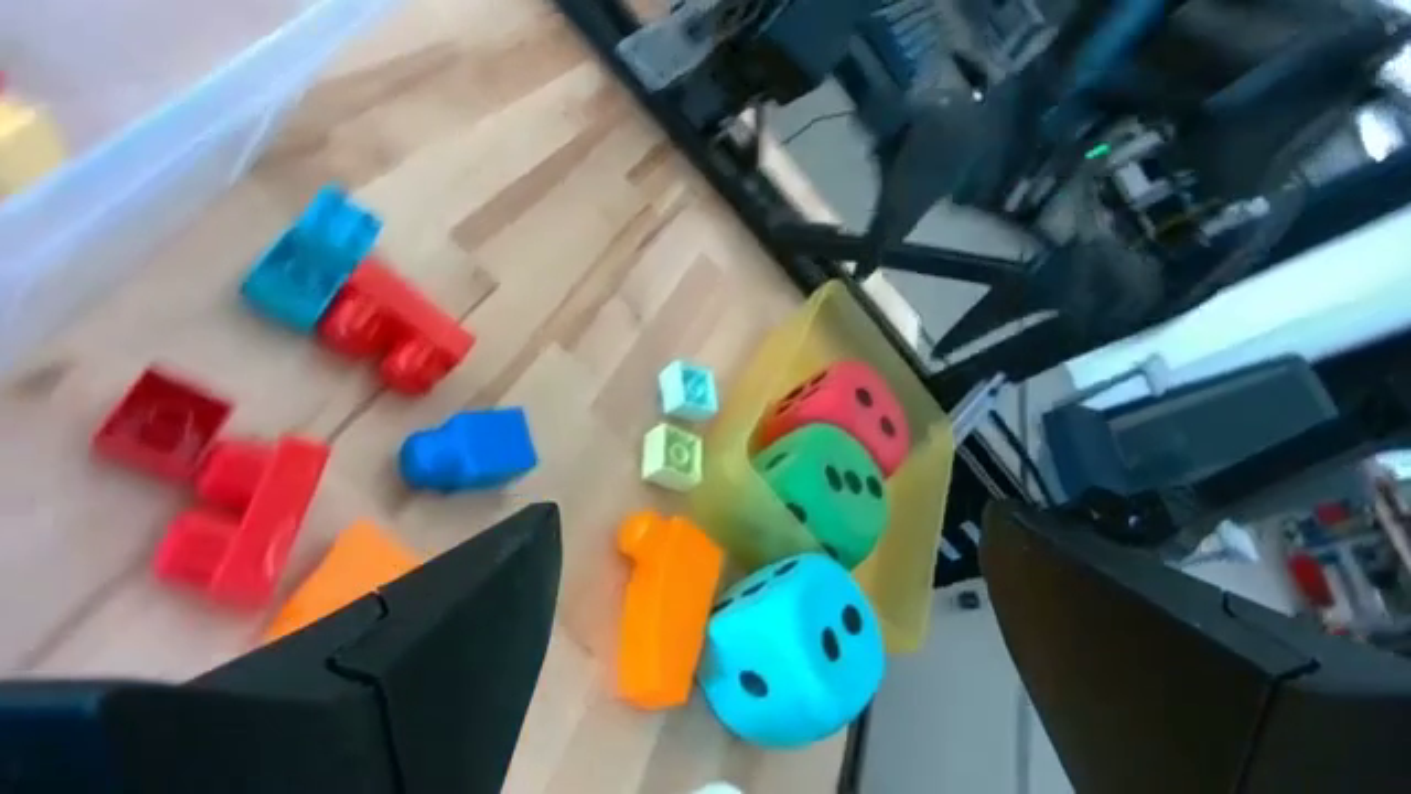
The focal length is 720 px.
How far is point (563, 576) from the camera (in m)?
0.377
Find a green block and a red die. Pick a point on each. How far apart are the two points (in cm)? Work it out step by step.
Green block: at (821, 473), depth ~ 43.9 cm
Red die: at (845, 398), depth ~ 49.6 cm
Difference across the image ~ 5.3 cm
Depth difference = 49.6 - 43.9 = 5.7 cm
Straight-line distance = sqrt(difference across the image**2 + depth difference**2) = sqrt(5.3**2 + 5.7**2) = 7.8 cm
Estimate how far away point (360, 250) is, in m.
0.349
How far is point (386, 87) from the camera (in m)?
0.429
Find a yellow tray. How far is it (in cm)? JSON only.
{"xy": [830, 331], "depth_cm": 67.7}
